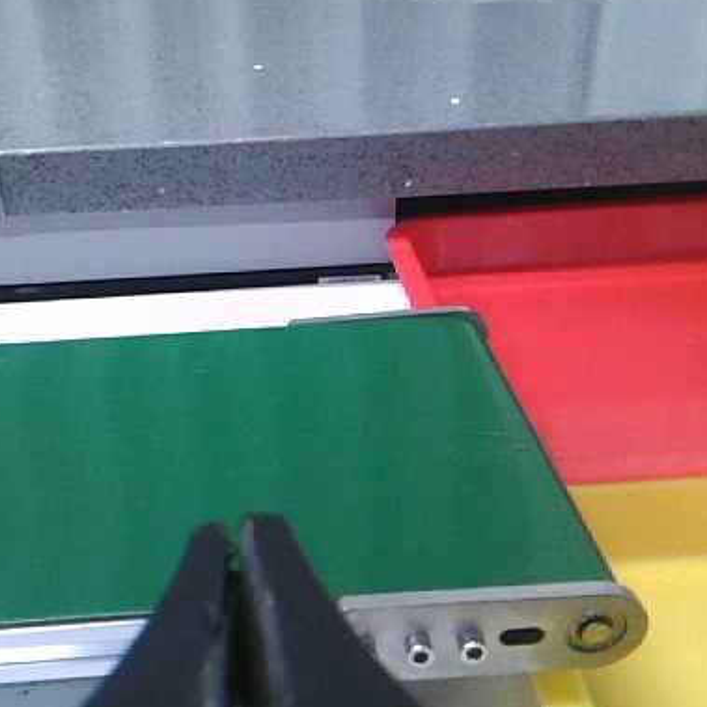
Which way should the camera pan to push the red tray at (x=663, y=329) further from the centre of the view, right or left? Left
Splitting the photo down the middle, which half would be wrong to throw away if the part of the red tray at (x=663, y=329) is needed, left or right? Right
